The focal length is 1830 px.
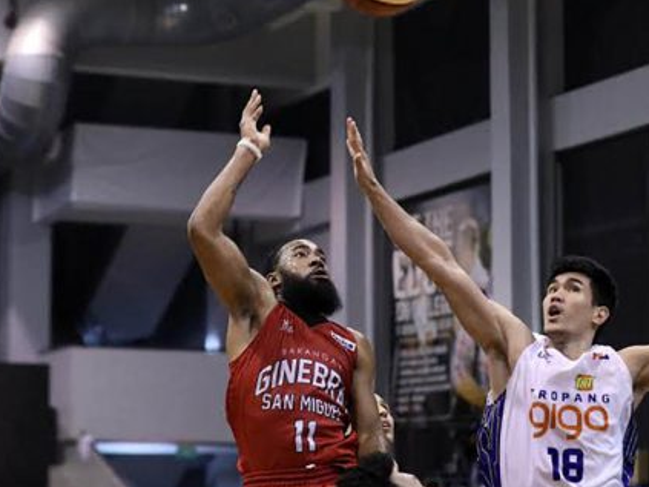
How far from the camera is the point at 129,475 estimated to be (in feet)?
107

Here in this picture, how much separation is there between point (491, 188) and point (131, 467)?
11.8 m

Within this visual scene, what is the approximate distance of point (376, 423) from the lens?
6614mm

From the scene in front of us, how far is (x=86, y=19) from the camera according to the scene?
24.7 m

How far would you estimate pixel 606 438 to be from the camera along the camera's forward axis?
6.42 metres

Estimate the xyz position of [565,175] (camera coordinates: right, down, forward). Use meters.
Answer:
(3.00, -0.84, 22.80)

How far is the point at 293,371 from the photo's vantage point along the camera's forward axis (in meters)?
6.50

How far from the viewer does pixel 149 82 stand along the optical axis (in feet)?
102

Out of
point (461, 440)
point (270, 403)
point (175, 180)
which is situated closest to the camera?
point (270, 403)

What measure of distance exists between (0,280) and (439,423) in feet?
31.5

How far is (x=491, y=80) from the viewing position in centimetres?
2334

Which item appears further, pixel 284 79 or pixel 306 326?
pixel 284 79

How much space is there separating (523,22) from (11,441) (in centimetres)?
1086

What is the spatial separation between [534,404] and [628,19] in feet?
51.8

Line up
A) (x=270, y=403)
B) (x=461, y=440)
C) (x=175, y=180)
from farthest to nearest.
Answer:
(x=175, y=180) > (x=461, y=440) > (x=270, y=403)

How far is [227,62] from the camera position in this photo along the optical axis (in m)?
28.0

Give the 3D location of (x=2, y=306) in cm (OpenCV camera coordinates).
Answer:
(-532, 104, 3029)

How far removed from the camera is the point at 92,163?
2764 cm

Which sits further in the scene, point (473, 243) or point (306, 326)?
point (473, 243)

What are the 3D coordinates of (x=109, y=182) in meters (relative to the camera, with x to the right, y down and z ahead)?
(-3.24, -0.92, 27.69)

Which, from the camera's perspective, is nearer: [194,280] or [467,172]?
[467,172]

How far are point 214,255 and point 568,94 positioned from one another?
16537mm

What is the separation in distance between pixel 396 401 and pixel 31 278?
7.54 metres
